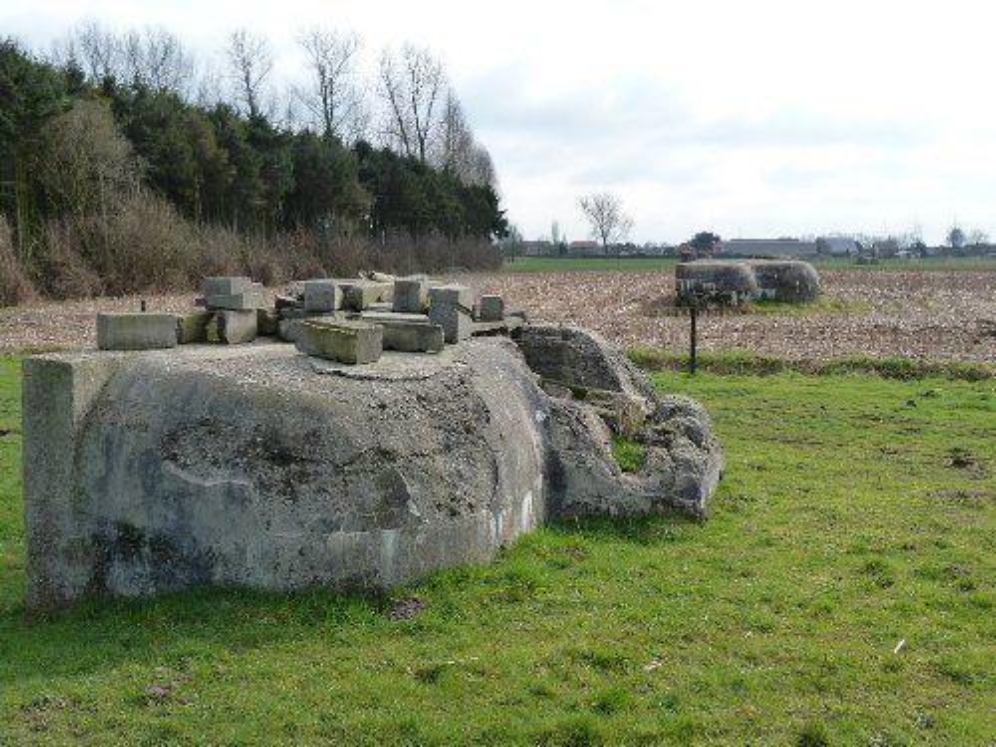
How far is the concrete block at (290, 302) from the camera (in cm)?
1091.4
